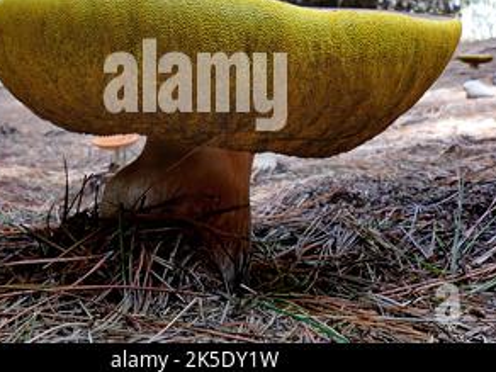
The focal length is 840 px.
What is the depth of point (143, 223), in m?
0.353
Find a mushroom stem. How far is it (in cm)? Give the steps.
Location: (191, 196)
Opposite edges: (128, 165), (250, 225)
Apparent size = √((250 - 128)² + (225 - 165)²) = 136 px
Actual size ≈ 5.8 cm
Depth = focal length · actual size / apparent size = 840 · 5.8 / 136 = 35.8 cm
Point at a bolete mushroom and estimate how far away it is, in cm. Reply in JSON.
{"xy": [216, 102], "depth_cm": 29.6}
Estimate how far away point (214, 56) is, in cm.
28.5
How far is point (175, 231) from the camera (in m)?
0.351
